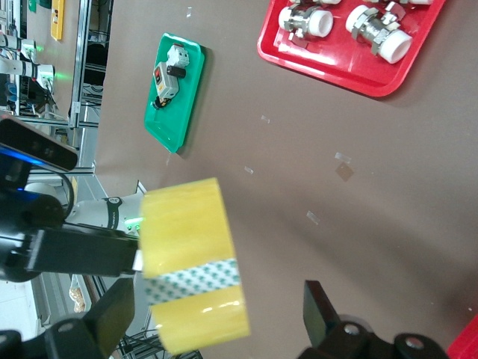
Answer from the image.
After the wrist spins the camera 180 degrees about its viewing axis, where does the green tray at (166, 123) appear, right or left?
A. right
B. left
Answer:
A
If the camera swivels sideways, in which direction, right or left, is the green tray at (166, 123) lost before it is ever centred?
A. right
B. left
Answer:
A
Compared with panning right, does panning the camera left carry less or more chance of the red tray at (334, 59) blocking the middle of the view?
A. less
B. more
Answer:
A
